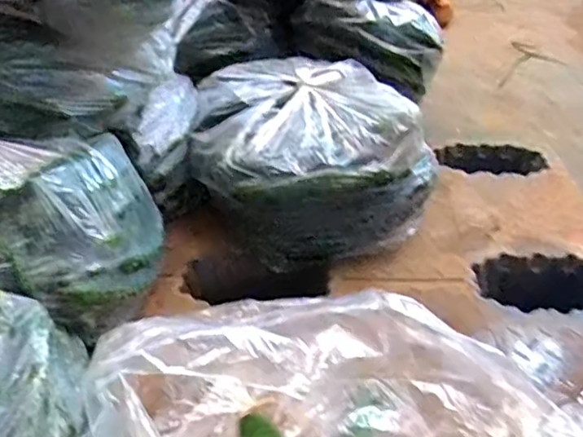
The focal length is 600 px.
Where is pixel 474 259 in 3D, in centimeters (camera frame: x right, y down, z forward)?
(31.1, 7.0, 102.4)

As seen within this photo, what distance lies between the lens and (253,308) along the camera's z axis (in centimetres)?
77.4

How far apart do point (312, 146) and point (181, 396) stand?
0.42 metres

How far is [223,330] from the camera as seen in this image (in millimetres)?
638

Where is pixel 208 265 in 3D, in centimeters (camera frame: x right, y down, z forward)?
(-14.6, 8.2, 105.1)

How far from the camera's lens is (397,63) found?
4.417ft

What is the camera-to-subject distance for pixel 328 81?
1.07 metres

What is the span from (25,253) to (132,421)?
0.743 ft

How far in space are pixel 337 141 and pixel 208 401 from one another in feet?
1.44

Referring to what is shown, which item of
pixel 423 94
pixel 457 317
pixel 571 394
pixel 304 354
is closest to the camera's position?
pixel 304 354

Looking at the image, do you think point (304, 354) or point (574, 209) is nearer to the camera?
point (304, 354)

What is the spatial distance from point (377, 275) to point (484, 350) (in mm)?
285

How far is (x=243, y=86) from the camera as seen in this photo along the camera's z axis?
1.12m

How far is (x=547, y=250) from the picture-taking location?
1043 millimetres

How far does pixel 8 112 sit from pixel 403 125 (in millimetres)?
582

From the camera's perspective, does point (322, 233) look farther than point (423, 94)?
No

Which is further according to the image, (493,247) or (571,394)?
(493,247)

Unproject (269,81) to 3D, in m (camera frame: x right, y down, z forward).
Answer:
(-0.042, -0.253, 1.116)

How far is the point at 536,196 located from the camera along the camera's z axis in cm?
118.0

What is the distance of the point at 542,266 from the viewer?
102.5 cm

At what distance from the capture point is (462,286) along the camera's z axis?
95.2 centimetres

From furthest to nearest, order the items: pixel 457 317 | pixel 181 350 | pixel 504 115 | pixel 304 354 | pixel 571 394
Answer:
pixel 504 115 > pixel 457 317 > pixel 571 394 > pixel 304 354 > pixel 181 350

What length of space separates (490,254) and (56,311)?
27.60 inches
